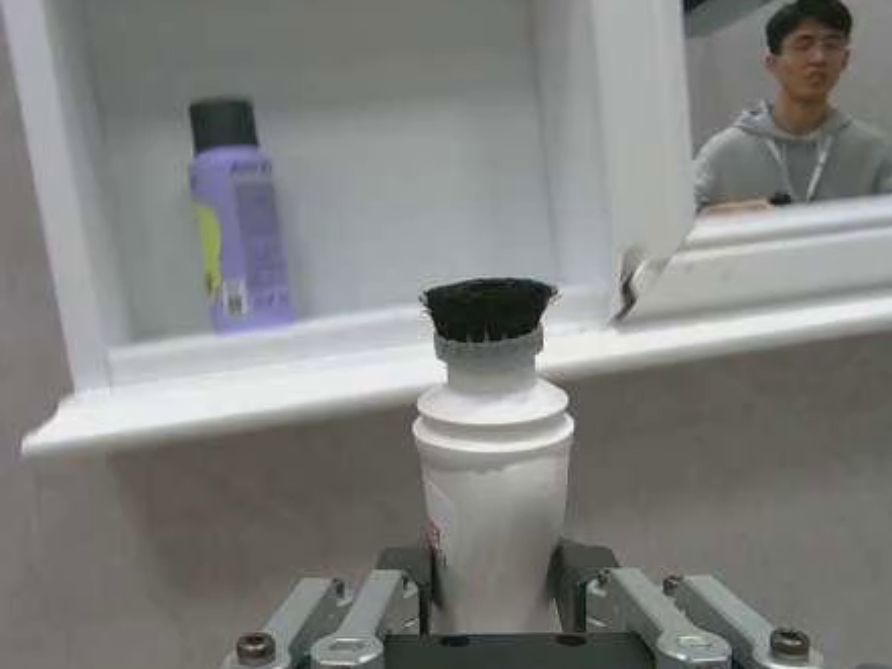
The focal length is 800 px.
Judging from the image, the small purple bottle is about 0.121 metres long.
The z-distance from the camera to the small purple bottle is 0.413 metres.
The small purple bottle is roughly 0.040 metres across.
